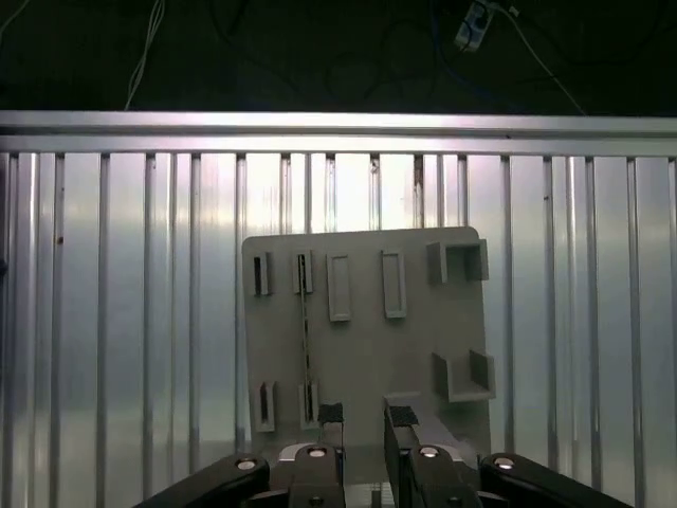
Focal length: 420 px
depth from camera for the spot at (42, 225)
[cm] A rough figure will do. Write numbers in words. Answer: thirty-six centimetres
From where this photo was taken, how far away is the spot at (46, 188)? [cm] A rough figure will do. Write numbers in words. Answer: thirty-six centimetres
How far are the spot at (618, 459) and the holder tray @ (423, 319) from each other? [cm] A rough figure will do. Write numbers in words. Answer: twenty-two centimetres
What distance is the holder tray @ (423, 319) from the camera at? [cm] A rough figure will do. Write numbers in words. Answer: thirty-six centimetres
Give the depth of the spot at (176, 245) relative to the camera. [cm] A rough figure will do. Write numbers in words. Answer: thirty-seven centimetres
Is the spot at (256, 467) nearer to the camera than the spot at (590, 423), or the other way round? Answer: the spot at (256, 467)
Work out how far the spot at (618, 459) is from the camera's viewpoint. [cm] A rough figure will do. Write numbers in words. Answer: thirty-seven centimetres
